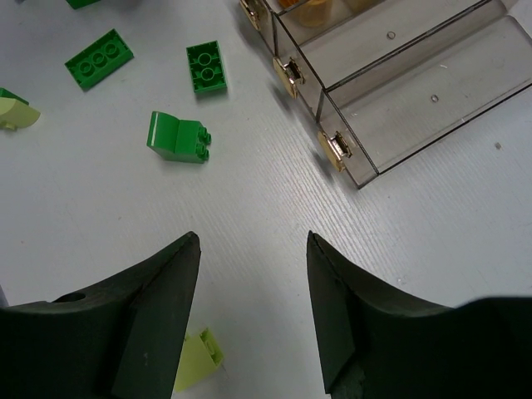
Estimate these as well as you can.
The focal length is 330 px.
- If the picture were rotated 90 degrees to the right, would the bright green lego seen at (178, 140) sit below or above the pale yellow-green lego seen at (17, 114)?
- below
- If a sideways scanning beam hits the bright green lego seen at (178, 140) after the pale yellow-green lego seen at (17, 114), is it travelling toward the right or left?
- right
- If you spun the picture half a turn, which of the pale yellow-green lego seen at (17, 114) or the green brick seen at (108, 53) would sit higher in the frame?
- the pale yellow-green lego
